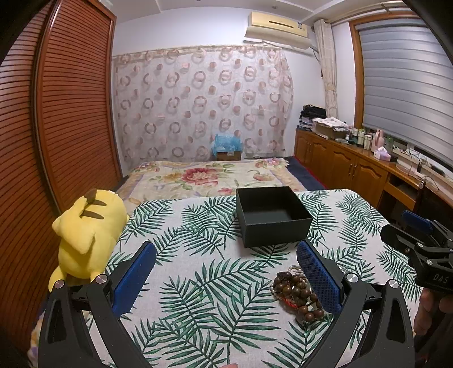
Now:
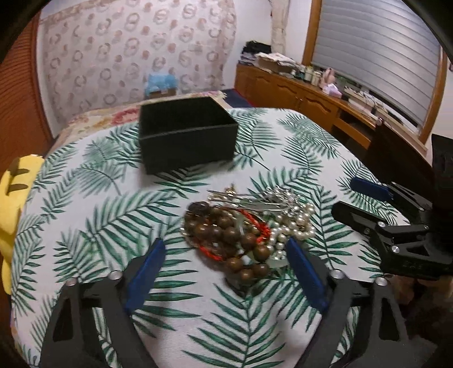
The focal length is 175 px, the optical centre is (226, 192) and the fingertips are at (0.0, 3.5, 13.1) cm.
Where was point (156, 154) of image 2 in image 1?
[253, 235]
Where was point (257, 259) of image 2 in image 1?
[318, 307]
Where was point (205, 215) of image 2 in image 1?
[288, 280]
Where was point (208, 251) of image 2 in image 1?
[289, 302]
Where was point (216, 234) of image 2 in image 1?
[296, 292]
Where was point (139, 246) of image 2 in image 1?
[241, 296]
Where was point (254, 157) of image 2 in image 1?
[319, 239]
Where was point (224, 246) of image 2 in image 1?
[299, 299]
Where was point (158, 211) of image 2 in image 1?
[254, 274]
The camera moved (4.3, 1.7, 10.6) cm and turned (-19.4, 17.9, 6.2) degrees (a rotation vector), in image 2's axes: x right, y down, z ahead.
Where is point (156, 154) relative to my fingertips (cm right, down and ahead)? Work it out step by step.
Match in image 1: (253, 235)
Lens distortion: too large to triangulate
Depth ≈ 19.3 cm
Right of the camera ≈ -8.4 cm
Down from the camera ≈ -4.6 cm
Offset = (right, down, depth) − fingertips = (-8.4, -4.6, 19.3) − (0.0, 3.5, 13.1) = (-8.4, -8.1, 6.2) cm
If I closed now, would that point be between the fingertips? no
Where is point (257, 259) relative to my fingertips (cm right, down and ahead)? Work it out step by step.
Match in image 1: (318, 307)
Lens distortion: too large to triangulate
Depth ≈ 12.6 cm
Right of the camera ≈ 2.4 cm
Down from the camera ≈ 5.1 cm
Offset = (right, down, depth) − fingertips = (2.4, 5.1, 12.6) − (0.0, 3.5, 13.1) = (2.4, 1.6, -0.5) cm
If I closed now, would that point be between the fingertips? maybe
